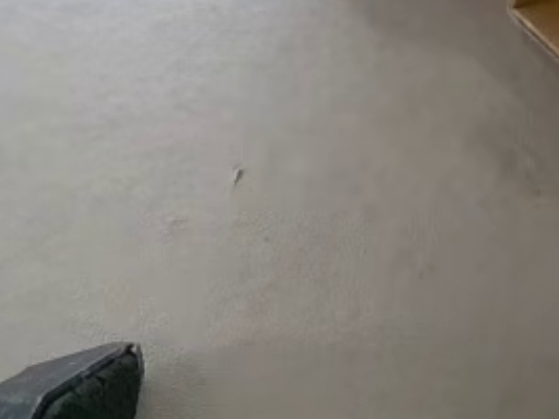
Prompt: What's the distance to the spot at pixel 63,70 from the camera position?
Response: roughly 14.5cm

Prompt: the spot at pixel 32,187 further than 22cm from cam
(yes/no)
Response: no

Prompt: Which of these two is further from the camera: the spot at pixel 415,19, the spot at pixel 76,195?
Response: the spot at pixel 415,19

Prompt: What's the camera-distance offset of the spot at pixel 499,61 beyond the spot at pixel 208,300?
Response: roughly 2.8cm

Prompt: Tell me the distance from the viewpoint to the spot at pixel 407,149.
Response: roughly 12.7cm

